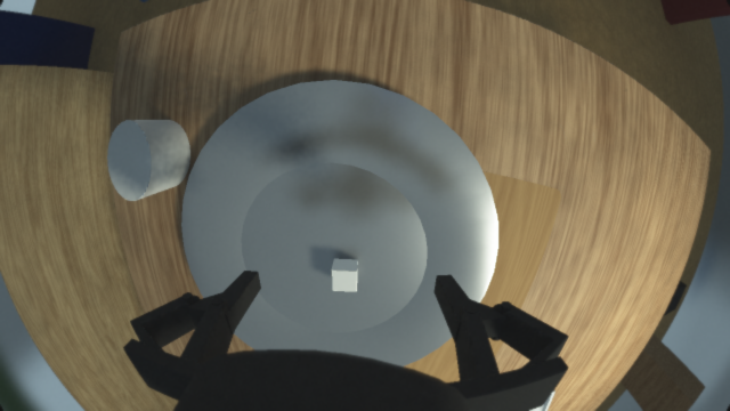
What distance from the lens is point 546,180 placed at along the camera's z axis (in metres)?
0.173

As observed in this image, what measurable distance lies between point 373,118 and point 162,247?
0.224 meters

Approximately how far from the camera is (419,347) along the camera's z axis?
20.0 centimetres

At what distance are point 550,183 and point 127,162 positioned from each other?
0.322 meters

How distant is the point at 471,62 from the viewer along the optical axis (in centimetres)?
15.2

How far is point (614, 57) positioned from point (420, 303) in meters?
1.751

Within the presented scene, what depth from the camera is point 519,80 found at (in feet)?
0.503

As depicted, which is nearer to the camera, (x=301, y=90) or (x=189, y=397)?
(x=189, y=397)

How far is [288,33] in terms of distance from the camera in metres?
0.148

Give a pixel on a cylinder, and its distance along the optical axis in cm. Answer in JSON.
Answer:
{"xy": [147, 156], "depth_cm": 12.5}

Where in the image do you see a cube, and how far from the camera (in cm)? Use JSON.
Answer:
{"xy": [345, 275], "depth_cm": 17.0}

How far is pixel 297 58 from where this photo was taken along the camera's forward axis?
15.3cm

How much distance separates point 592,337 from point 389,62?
0.418m

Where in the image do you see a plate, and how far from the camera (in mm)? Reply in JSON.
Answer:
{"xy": [340, 202], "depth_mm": 175}

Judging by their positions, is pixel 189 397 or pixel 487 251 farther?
pixel 487 251

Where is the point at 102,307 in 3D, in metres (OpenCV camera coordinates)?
(-0.497, 0.193, 0.277)

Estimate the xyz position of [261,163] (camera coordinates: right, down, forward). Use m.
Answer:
(-0.070, -0.028, 0.164)

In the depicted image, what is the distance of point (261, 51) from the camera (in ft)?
0.495

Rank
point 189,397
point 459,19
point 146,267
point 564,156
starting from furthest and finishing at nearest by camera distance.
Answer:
point 146,267, point 564,156, point 459,19, point 189,397

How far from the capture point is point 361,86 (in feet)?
0.477
